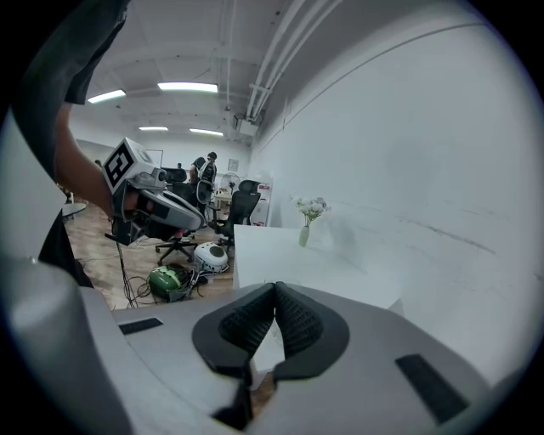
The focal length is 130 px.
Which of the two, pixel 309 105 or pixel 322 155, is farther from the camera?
pixel 309 105

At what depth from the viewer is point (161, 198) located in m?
0.155

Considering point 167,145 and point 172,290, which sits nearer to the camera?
point 172,290

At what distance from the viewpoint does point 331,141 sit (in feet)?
3.072

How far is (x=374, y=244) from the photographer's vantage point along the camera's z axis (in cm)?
57.3

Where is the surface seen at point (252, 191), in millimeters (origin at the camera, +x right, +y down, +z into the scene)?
(-292, -407, 1857)

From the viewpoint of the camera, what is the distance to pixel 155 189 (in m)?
0.182

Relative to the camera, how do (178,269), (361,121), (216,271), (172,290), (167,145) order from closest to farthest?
(361,121) < (172,290) < (178,269) < (216,271) < (167,145)

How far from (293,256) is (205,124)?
19.691 ft

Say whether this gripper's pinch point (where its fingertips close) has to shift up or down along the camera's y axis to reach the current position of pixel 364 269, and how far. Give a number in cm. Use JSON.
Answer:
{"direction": "down", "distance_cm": 22.6}

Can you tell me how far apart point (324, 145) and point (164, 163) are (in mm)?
6156

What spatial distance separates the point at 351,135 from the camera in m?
0.739

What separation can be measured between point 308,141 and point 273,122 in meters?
2.151

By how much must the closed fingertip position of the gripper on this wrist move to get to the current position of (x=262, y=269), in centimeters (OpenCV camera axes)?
(-3.8, 16.1, 42.0)

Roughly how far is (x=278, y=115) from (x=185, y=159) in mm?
4220

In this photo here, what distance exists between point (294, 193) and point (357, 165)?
0.842 m

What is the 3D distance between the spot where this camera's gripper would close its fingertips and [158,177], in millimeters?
248

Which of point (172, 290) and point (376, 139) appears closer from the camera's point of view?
point (376, 139)

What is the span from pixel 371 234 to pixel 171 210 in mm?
812

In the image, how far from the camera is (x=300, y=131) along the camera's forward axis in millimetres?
1478

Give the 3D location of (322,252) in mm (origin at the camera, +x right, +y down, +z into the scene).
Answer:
(321, 217, 792)

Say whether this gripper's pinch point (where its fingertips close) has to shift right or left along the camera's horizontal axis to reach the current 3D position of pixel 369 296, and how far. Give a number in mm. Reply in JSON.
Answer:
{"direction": "right", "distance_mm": 409}

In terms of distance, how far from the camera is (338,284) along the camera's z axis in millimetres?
494

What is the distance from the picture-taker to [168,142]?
4.040 m

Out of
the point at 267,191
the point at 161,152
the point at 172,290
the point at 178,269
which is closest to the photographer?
the point at 172,290

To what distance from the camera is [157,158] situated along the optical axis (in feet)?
9.174

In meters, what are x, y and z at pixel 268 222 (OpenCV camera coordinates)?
(-0.089, 0.056, 2.473)
